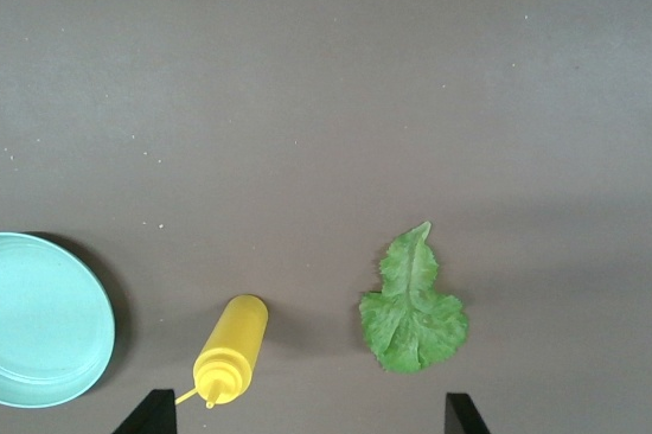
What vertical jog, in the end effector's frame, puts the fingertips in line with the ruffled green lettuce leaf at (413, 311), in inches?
You'd move 2.4 in down.
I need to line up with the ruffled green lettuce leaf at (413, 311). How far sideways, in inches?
It's 3.4 in to the right.
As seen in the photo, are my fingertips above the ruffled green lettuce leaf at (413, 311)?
No.
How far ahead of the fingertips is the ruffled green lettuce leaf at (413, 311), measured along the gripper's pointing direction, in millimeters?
Approx. 329 mm.
